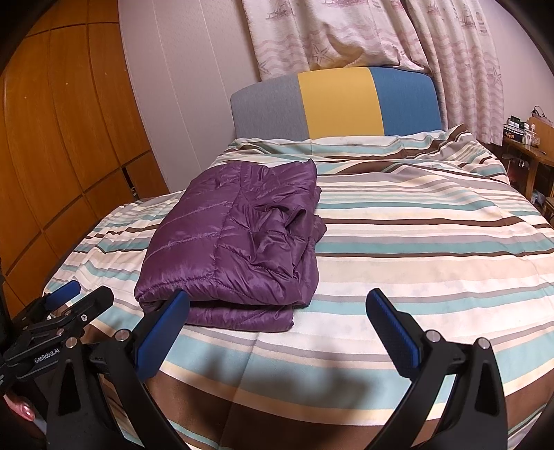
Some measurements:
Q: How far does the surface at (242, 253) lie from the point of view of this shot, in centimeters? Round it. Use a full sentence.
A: The camera sees the surface at (242, 253) at a depth of 21 centimeters.
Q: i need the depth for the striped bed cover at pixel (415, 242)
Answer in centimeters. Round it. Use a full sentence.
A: From the lens, the striped bed cover at pixel (415, 242) is about 28 centimeters away.
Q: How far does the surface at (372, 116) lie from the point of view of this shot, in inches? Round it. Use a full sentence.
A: The surface at (372, 116) is at a depth of 34 inches.
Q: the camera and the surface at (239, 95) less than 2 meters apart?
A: yes
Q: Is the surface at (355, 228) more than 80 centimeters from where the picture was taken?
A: no
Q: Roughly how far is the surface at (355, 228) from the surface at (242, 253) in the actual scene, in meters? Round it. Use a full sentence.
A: distance from the surface at (355, 228) to the surface at (242, 253) is roughly 0.21 meters
